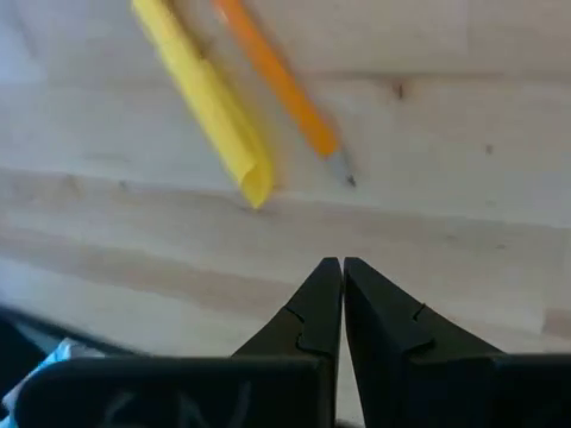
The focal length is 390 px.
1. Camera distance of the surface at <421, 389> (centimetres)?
roughly 5.4 centimetres
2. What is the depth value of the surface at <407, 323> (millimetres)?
roughly 67 millimetres
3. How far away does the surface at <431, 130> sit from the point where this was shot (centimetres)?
roughly 11.0 centimetres
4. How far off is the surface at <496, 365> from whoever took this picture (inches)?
roughly 1.4 inches
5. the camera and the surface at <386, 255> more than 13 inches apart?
no
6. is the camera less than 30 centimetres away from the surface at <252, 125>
yes
